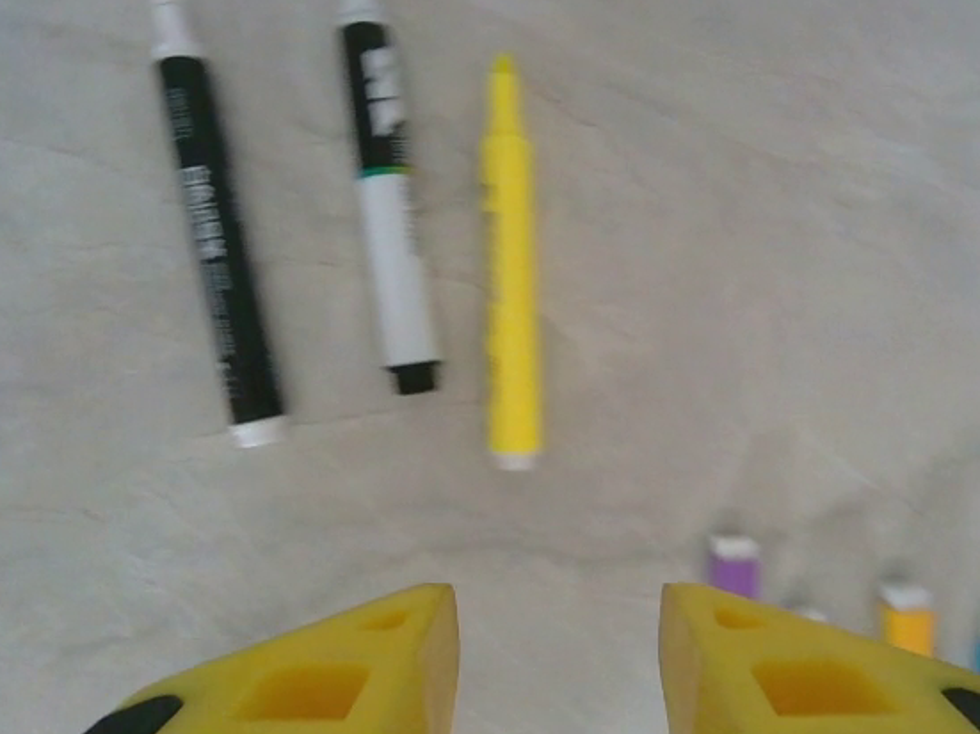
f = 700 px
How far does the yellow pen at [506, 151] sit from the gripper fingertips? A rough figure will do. 15 cm
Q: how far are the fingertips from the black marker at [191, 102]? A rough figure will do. 18 cm
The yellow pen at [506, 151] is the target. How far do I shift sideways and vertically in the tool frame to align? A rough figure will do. 1 cm to the left, then 4 cm up
